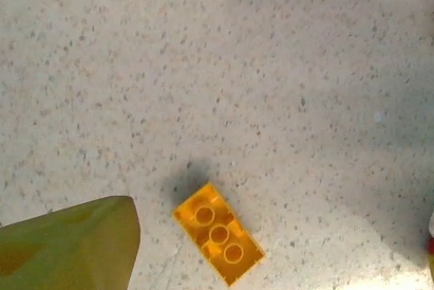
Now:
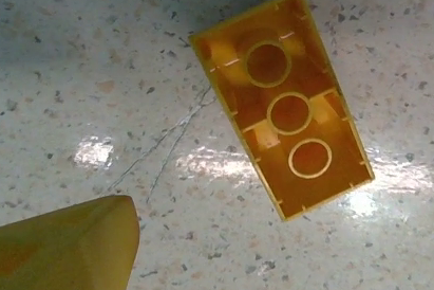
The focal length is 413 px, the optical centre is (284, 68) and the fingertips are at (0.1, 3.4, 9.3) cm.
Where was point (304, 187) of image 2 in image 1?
[234, 268]
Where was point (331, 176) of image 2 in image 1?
[245, 260]
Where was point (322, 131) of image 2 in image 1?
[238, 240]
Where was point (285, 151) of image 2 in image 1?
[222, 253]
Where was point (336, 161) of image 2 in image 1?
[246, 252]
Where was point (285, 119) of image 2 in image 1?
[218, 237]
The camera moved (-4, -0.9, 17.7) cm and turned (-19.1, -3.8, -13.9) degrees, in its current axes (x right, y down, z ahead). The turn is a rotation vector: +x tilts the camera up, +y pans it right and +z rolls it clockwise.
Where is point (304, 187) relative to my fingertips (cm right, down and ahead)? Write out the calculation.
In image 1: (234, 268)
Lens distortion: small
Without the rotation = (234, 268) rotated by (19.1, 3.8, 13.9) degrees = (239, 105)
Shift in y = 105 - 187 = -82 px
Pixels from centre = 105 - 68 = 37 px
Depth = (focal length · move down - pixels from centre · move ahead) / shift = (413 · (-0.9) - 37 · 17.7) / (-82) = (-371.7 - 654.9) / (-82) = -1026.6 / (-82) = 12.5 cm
Right of the camera = (x - centre x) · depth / focal length = (304 - 284) · 12.5 / 413 = 0.6 cm
Down from the camera = (y - centre y) · depth / focal length = (187 - 68) · 12.5 / 413 = 3.6 cm
From the fingertips = (right, down, depth) - fingertips = (0.6, 3.6, 12.5) - (0.1, 3.4, 9.3) = (0.5, 0.2, 3.2) cm
Between the fingers? no
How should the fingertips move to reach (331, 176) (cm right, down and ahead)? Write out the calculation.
In image 1: (245, 260)
Lens distortion: small
Without the rotation = (245, 260) rotated by (19.1, 3.8, 13.9) degrees = (250, 101)
Shift in x = 250 - 331 = -81 px
Pixels from centre = 250 - 284 = -34 px
Depth = (focal length · move right - pixels from centre · move ahead) / shift = (413 · (-4) - (-34) · 17.7) / (-81) = (-1652 - (-601.8)) / (-81) = -1050.2 / (-81) = 13.0 cm
Right of the camera = (x - centre x) · depth / focal length = (331 - 284) · 13.0 / 413 = 1.5 cm
Down from the camera = (y - centre y) · depth / focal length = (176 - 68) · 13.0 / 413 = 3.4 cm
From the fingertips = (right, down, depth) - fingertips = (1.5, 3.4, 13.0) - (0.1, 3.4, 9.3) = (1.4, 0.0, 3.7) cm
Between the fingers? no
